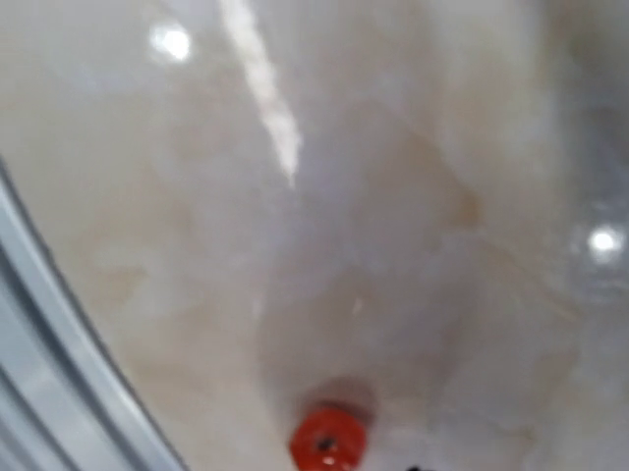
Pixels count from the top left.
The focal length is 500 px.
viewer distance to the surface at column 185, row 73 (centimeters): 7.8
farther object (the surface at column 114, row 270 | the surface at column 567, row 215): surface at column 114, row 270
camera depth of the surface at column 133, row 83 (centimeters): 8.1
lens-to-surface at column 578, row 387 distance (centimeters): 9.2
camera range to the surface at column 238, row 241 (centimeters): 9.1
